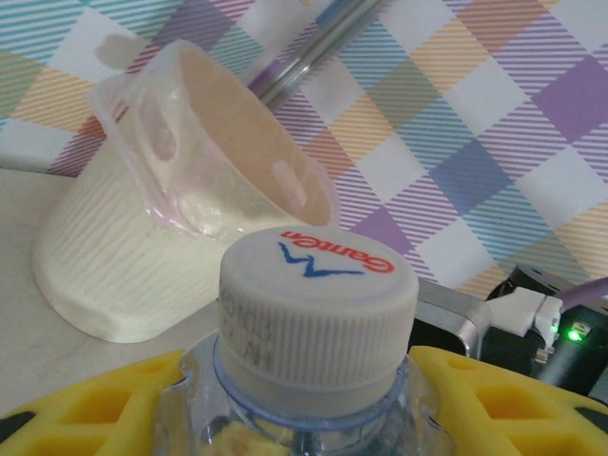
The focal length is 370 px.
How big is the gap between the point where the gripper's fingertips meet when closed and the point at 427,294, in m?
0.07

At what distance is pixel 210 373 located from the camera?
0.08m

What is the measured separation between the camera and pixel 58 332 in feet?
1.39

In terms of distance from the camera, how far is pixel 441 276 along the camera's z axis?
0.59m

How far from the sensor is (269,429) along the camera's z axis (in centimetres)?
6.8

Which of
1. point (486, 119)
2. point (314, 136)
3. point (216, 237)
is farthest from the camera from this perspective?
point (314, 136)

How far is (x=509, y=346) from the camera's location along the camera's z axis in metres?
0.13

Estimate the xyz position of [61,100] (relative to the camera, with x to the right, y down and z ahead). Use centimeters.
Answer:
(-30.4, -16.5, 47.3)

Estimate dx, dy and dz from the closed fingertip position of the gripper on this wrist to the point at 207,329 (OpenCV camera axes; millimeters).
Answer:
(-153, 132, 528)

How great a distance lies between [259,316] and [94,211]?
37.8 centimetres

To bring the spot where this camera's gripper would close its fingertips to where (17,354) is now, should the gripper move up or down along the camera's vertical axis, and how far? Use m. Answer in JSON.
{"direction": "down", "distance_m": 0.094}

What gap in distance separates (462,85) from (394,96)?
10.4 centimetres

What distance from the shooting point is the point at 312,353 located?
0.06 metres

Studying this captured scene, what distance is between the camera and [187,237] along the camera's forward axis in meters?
0.35

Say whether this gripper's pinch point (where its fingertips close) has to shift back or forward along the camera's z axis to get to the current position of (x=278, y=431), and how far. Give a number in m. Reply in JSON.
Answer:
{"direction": "back", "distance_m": 0.025}

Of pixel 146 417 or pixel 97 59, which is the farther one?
pixel 97 59

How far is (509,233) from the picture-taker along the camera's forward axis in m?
0.56

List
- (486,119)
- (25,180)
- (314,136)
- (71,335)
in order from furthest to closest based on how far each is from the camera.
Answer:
(314,136)
(486,119)
(25,180)
(71,335)

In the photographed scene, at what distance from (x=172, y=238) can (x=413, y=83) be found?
468 mm

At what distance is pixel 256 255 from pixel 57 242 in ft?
1.41

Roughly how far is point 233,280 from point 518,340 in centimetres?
11.2

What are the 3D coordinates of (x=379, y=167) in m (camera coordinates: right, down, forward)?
(0.137, -0.104, 0.634)

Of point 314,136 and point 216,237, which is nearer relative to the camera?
point 216,237

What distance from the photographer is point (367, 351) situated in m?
0.07

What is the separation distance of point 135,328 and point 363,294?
1.493ft

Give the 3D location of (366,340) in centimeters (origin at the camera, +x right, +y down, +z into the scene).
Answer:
(1.2, 1.9, 6.5)
